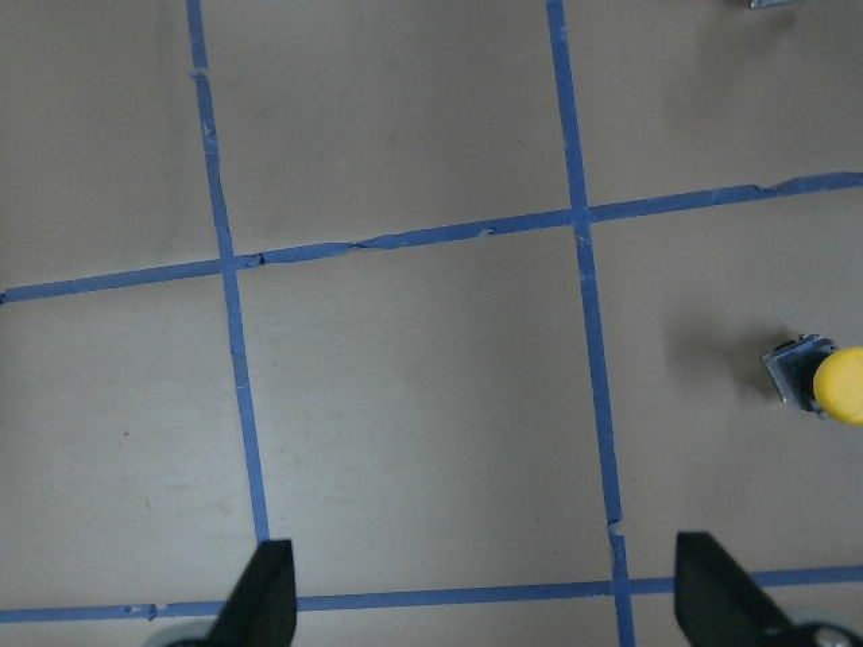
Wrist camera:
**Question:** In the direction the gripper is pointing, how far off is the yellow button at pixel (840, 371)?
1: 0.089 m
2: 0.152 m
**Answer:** 2

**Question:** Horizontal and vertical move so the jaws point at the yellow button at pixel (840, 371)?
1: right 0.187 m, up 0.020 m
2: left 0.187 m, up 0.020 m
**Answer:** 1

